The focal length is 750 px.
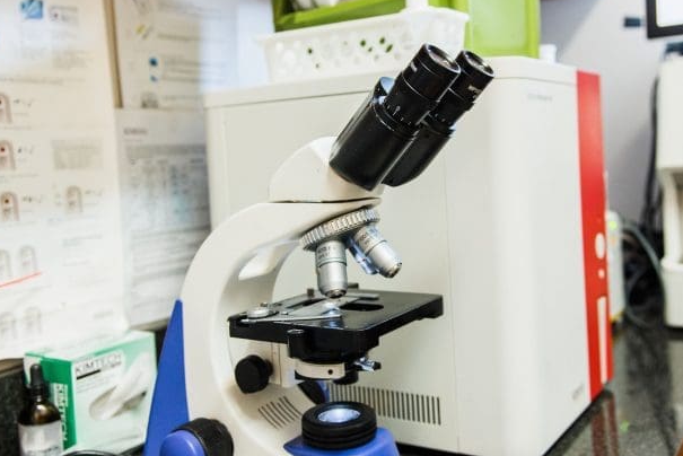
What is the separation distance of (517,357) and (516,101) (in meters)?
0.29

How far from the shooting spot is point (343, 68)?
950 mm

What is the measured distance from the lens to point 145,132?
115cm

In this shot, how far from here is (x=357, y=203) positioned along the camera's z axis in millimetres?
729

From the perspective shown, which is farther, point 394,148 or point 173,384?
point 173,384

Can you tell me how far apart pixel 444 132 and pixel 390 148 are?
0.18 ft

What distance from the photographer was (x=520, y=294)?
0.85 meters

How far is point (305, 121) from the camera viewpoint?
925 mm

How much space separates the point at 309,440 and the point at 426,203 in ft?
0.97

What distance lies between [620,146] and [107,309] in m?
1.34

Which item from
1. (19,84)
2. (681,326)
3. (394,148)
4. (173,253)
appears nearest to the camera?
(394,148)

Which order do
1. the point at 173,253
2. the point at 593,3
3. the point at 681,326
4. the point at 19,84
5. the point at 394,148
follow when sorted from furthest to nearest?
the point at 593,3 > the point at 681,326 > the point at 173,253 > the point at 19,84 > the point at 394,148

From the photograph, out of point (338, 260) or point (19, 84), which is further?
point (19, 84)

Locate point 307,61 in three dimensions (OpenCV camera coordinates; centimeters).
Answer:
(-4, -22, 98)

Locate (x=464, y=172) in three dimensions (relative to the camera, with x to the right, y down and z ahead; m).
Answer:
(0.14, -0.06, 0.84)

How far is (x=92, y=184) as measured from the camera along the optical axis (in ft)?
3.53

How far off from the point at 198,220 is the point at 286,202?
518mm

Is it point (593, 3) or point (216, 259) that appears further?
point (593, 3)

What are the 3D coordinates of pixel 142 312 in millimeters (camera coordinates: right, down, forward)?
(-295, 124, 1150)

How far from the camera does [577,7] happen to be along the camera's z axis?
190 centimetres

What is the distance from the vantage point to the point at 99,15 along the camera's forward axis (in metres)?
1.08

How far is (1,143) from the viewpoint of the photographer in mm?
974

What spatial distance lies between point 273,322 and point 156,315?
1.62 ft
